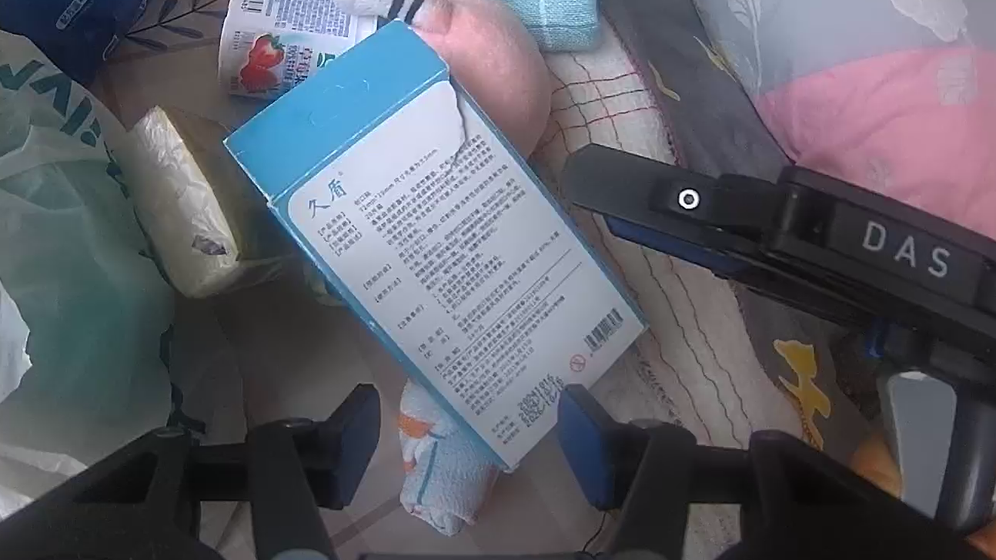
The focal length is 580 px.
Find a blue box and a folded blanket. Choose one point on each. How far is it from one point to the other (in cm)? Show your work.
Blue box: at (435, 230), depth ~ 16.7 cm
Folded blanket: at (609, 110), depth ~ 28.2 cm
Gap in the image plane ~ 10.6 cm
Depth gap = 28.2 - 16.7 = 11.5 cm
Straight-line distance = sqrt(gap in the image plane**2 + depth gap**2) = sqrt(10.6**2 + 11.5**2) = 15.6 cm
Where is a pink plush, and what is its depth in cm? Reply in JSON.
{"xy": [496, 61], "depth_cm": 21.5}
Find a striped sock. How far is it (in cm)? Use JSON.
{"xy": [442, 469], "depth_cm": 18.4}
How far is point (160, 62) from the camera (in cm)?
22.0
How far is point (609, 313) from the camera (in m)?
0.187
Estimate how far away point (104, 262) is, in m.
0.112
